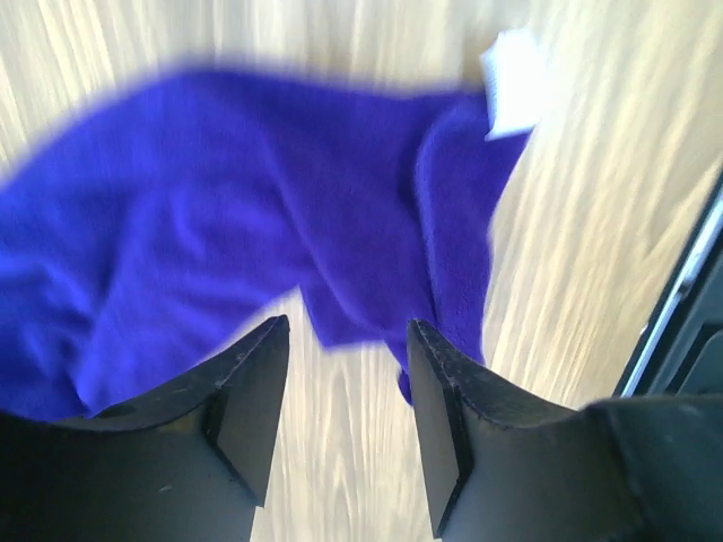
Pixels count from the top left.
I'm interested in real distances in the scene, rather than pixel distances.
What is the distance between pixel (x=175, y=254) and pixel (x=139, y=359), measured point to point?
Straight line: 8.3cm.
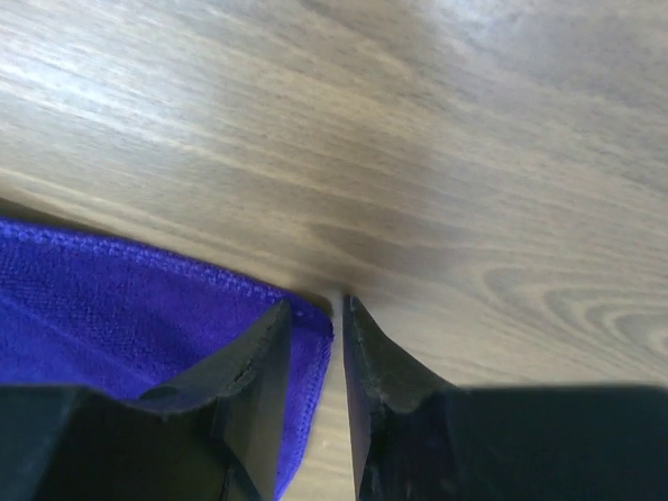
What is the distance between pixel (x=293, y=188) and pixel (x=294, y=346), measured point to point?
Straight line: 6.0cm.
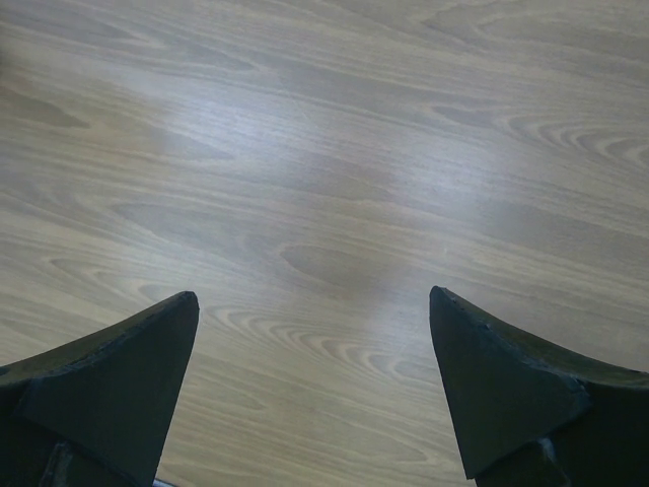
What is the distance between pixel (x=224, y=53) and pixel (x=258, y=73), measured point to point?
Straight line: 3.2cm.
